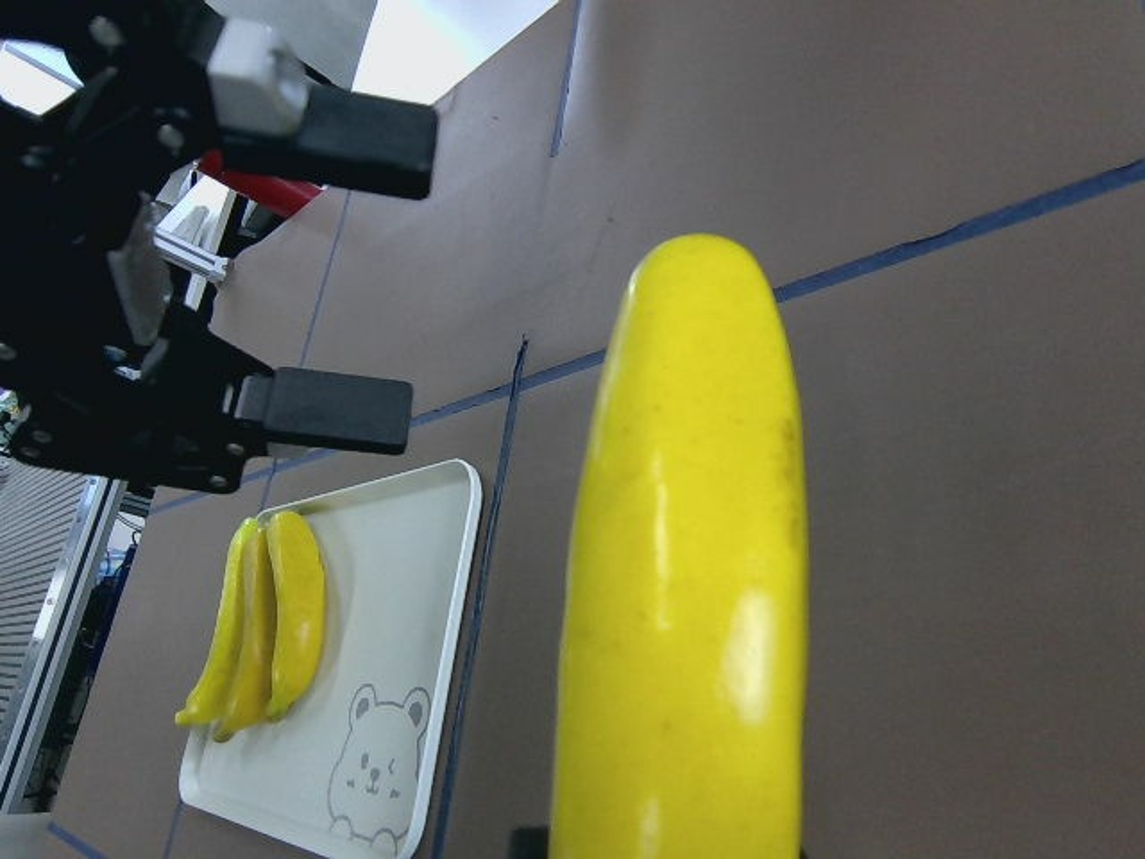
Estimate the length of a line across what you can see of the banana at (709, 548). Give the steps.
True span ≈ 4.0 cm
Edges: (571, 544), (805, 552)
Apparent span = √((805 - 571)² + (552 - 544)²) = 234 px
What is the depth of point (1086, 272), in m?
0.324
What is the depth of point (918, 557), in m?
0.333
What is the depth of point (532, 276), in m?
0.626
